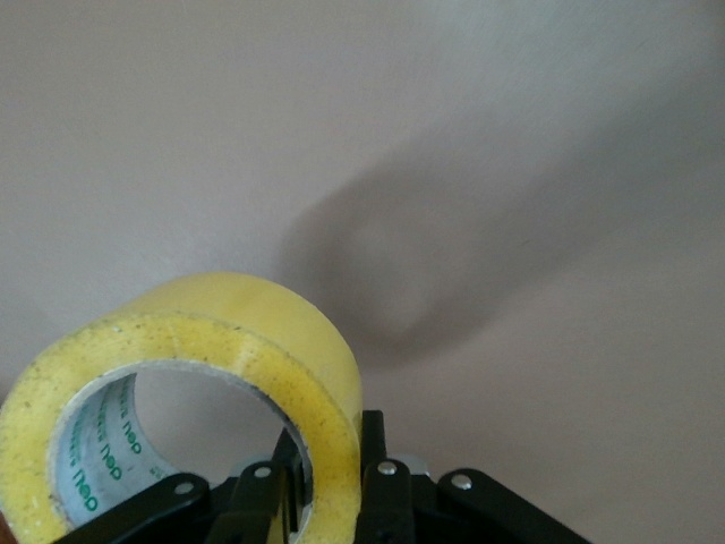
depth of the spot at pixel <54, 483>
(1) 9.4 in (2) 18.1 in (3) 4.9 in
(3) 4.9 in
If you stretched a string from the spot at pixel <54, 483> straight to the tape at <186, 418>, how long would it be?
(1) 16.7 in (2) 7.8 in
(2) 7.8 in
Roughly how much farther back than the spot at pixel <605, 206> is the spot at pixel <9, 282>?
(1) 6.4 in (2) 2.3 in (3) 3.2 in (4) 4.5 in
(2) 2.3 in
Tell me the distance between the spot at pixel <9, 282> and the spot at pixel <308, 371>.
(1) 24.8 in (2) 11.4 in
(2) 11.4 in
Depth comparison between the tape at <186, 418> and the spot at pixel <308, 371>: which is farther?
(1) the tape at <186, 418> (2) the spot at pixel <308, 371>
(1) the tape at <186, 418>
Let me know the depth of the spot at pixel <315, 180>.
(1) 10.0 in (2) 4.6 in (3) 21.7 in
(1) 10.0 in
